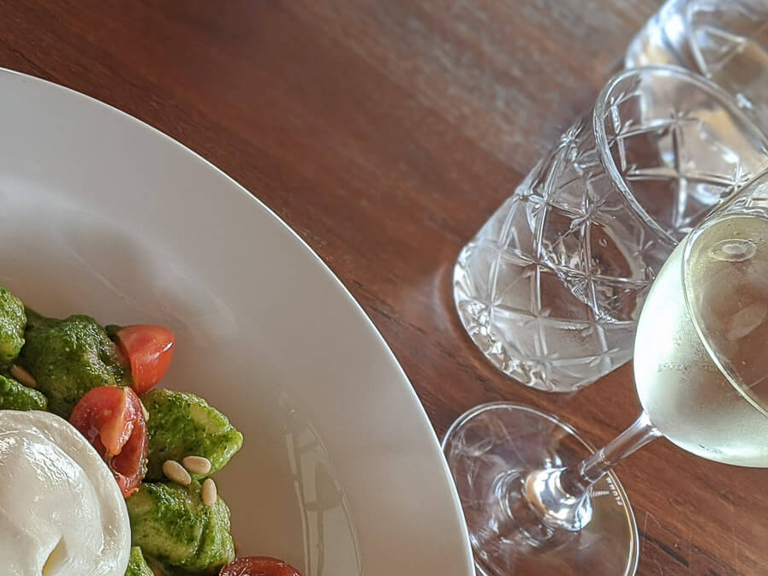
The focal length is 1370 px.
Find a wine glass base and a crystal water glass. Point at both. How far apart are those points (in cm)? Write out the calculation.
Wine glass base: pixel (520, 531), depth ≈ 42.5 cm
Crystal water glass: pixel (601, 226), depth ≈ 42.9 cm
Offset across the image ≈ 9.9 cm
Depth offset = 42.9 - 42.5 = 0.4 cm
Straight-line distance = √(offset across the image² + depth offset²) = √(9.9² + 0.4²) = 9.9 cm
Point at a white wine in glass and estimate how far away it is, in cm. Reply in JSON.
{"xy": [761, 349], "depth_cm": 34.2}
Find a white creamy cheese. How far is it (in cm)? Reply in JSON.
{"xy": [23, 516], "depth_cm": 33.4}
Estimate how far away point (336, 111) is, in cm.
47.3
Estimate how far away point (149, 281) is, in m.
0.399
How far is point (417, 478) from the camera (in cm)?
38.7
